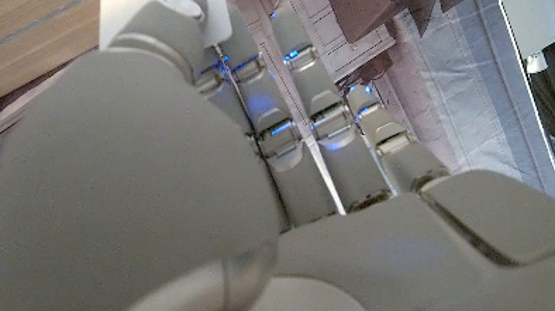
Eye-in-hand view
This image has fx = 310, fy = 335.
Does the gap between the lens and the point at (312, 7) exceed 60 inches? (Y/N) N
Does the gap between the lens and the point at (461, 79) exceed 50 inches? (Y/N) N
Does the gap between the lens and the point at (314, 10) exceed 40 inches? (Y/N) N
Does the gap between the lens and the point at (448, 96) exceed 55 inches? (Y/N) N
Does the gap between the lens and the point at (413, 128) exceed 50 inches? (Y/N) N
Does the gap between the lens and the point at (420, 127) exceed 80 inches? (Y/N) N
